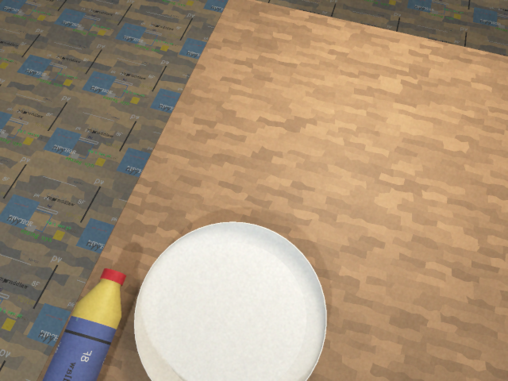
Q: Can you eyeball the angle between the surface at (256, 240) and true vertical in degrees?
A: about 62 degrees
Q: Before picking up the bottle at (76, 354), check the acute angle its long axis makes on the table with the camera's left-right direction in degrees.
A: about 76 degrees
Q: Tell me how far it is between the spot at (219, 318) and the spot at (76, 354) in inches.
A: about 6.7 inches
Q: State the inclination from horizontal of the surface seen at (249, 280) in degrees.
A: about 0 degrees
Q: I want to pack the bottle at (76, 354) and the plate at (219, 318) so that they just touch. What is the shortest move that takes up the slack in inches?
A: about 0.7 inches
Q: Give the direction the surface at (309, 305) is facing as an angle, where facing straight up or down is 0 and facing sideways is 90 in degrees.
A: about 26 degrees
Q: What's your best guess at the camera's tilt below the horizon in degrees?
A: about 63 degrees
